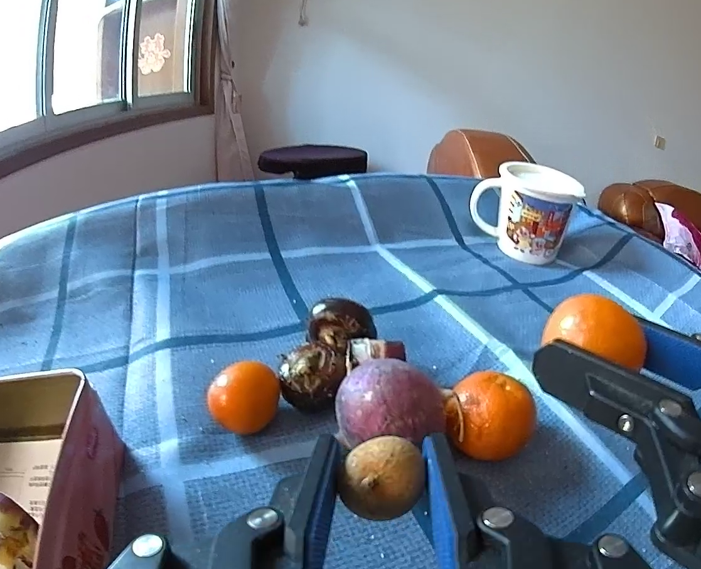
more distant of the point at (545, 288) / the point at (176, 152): the point at (176, 152)
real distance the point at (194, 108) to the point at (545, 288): 211.0 cm
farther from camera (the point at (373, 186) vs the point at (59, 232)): the point at (373, 186)
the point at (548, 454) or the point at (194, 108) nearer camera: the point at (548, 454)
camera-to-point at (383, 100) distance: 221.3 cm
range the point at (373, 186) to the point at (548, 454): 33.5 cm
